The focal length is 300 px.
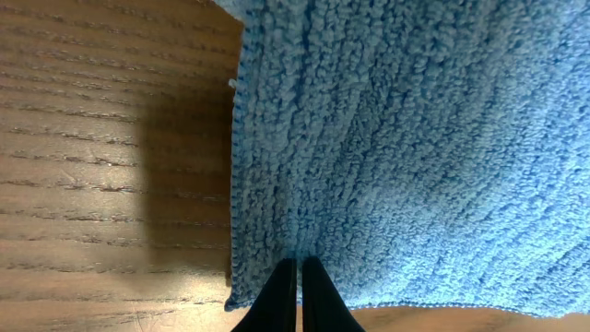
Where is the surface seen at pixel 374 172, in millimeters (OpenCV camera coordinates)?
(22, 2, 84)

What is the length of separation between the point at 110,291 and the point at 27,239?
2.5cm

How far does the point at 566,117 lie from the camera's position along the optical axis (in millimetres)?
88

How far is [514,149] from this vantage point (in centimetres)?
8.9

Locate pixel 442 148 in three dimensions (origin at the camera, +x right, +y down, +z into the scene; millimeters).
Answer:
(41, -5, 85)

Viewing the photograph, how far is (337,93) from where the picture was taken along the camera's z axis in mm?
74

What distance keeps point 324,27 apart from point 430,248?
7.7 centimetres

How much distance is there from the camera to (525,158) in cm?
9.1

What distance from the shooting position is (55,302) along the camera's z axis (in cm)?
8.3

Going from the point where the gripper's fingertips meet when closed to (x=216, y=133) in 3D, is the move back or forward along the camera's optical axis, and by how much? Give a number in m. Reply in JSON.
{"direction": "back", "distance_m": 0.019}

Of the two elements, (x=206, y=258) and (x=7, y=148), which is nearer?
(x=7, y=148)

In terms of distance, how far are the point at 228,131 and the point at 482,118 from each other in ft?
0.230

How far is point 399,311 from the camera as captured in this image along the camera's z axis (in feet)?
0.374

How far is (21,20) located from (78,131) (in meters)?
0.024

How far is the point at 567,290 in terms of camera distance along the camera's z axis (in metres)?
0.119

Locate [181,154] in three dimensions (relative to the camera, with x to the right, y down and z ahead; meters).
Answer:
(-0.030, -0.003, 0.076)

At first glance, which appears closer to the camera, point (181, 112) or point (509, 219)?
point (181, 112)

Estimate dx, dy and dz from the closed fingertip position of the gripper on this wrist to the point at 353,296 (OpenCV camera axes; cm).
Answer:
(2.0, 1.1, 0.8)

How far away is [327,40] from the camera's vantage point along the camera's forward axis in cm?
6.8

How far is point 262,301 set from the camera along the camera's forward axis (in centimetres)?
6.5

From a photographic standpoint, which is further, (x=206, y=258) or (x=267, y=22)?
(x=206, y=258)

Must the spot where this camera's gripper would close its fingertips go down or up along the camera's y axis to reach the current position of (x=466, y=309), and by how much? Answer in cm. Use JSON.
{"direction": "down", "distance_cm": 2.5}

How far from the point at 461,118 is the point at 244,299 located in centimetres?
8.3

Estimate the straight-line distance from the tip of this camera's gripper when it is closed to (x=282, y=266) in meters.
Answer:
0.013
